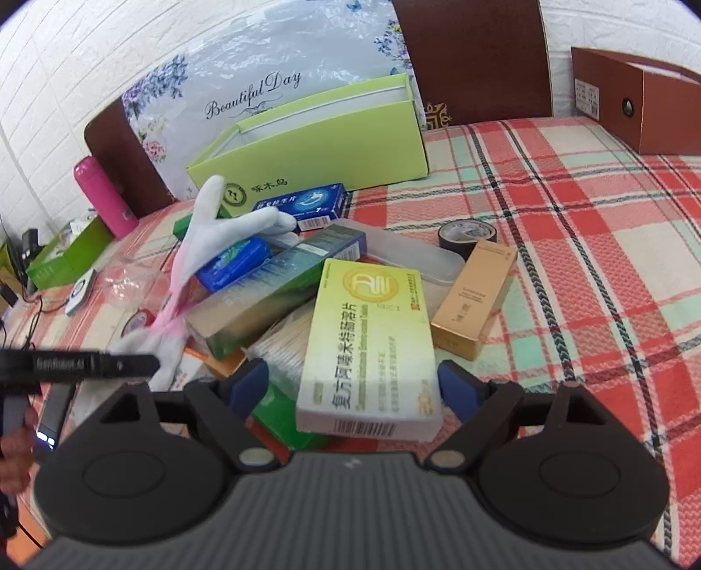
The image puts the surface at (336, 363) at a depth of 13.0 cm.
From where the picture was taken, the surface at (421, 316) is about 15.2 cm away.
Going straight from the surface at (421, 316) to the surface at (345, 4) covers 42.3 cm.
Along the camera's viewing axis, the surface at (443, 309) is 18.7 cm out.
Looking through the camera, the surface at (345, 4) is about 31.7 cm away.
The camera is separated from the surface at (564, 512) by 3.5 cm.
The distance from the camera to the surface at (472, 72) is 36.6 cm.
